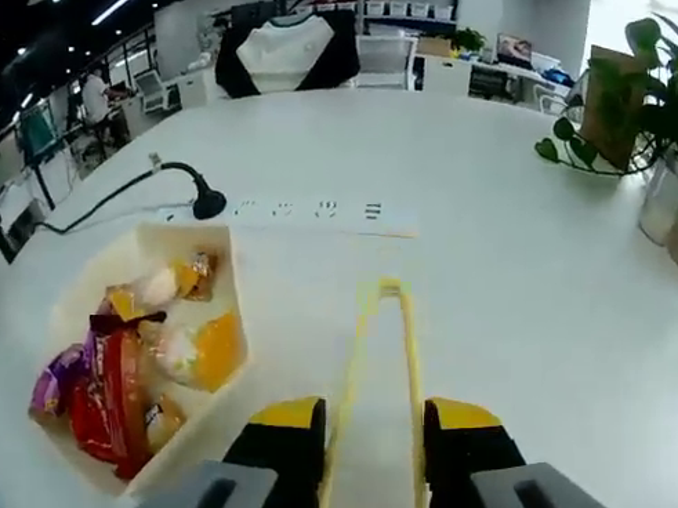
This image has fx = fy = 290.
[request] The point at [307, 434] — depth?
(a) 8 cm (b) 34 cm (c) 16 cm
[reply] a
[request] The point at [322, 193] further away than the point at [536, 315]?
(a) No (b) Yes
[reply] b
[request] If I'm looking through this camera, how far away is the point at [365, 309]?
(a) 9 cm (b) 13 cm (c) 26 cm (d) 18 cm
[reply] d
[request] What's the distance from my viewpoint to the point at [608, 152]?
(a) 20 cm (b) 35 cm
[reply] b
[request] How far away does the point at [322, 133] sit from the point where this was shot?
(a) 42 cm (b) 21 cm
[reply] a
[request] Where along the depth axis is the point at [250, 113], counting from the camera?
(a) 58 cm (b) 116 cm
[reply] a
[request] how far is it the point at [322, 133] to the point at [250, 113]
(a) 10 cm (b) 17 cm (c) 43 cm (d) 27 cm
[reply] d
